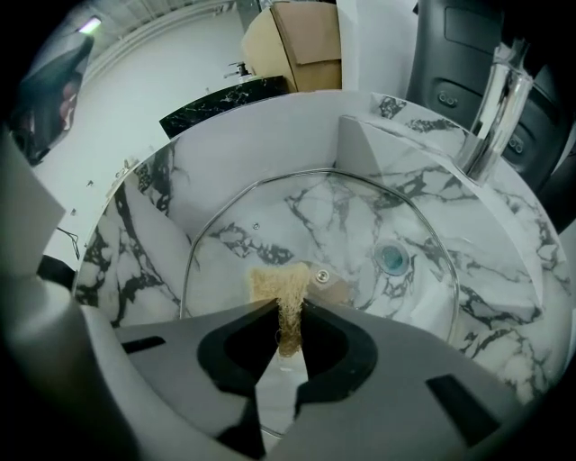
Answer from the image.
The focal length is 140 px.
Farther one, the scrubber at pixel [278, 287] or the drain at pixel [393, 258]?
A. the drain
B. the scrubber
A
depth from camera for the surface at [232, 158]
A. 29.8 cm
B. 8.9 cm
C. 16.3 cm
C
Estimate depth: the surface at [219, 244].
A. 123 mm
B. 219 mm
B
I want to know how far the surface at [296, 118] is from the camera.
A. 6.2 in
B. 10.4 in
A
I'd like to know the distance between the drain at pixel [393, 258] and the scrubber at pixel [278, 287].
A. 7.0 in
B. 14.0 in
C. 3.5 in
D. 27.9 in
A
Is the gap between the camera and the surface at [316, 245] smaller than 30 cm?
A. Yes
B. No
A
